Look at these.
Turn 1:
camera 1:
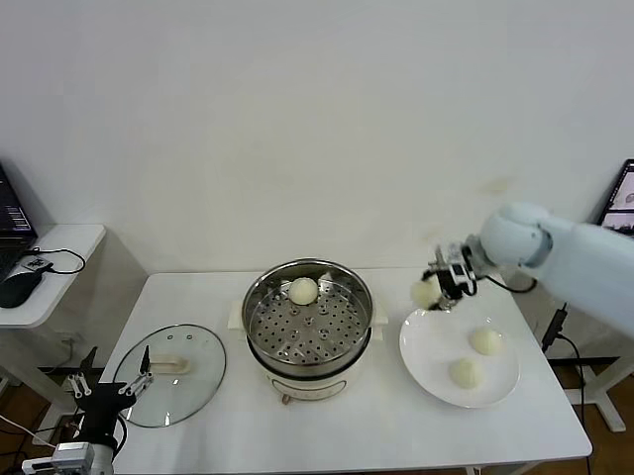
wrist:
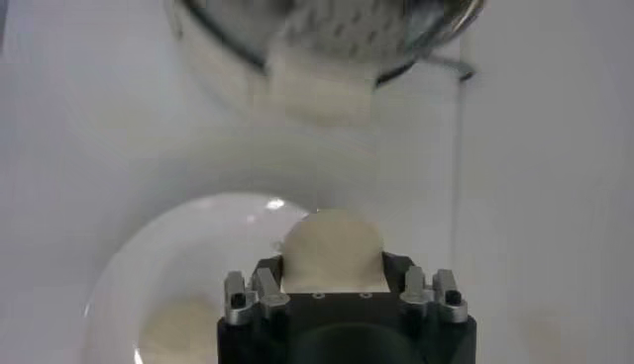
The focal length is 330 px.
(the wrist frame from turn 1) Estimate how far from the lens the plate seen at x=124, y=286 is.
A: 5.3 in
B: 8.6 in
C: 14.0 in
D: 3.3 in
C
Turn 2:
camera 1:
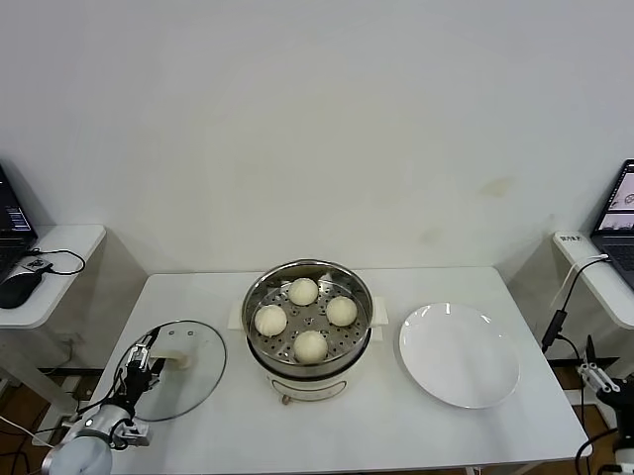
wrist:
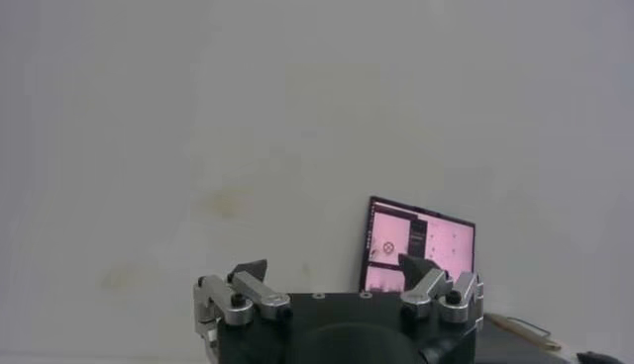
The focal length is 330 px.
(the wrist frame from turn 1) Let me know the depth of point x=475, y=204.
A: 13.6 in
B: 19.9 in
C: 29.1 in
B
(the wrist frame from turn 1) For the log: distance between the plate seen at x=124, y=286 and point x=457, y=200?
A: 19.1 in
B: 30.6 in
A
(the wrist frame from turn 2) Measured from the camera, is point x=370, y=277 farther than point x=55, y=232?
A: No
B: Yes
B
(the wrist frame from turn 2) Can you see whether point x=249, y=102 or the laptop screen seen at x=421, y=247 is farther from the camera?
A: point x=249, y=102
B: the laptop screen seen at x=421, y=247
B
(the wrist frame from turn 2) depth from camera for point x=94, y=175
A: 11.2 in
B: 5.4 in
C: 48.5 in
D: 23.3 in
D
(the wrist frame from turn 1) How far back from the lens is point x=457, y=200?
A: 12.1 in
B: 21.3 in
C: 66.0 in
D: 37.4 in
B
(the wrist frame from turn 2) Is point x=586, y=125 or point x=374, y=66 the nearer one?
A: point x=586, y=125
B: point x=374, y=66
B
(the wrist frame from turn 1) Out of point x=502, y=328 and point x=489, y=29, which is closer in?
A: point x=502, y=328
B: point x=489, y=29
A
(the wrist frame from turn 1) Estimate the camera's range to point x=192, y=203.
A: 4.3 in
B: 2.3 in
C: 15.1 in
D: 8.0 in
C
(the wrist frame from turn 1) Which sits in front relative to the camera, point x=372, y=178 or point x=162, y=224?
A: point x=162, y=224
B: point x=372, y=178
A
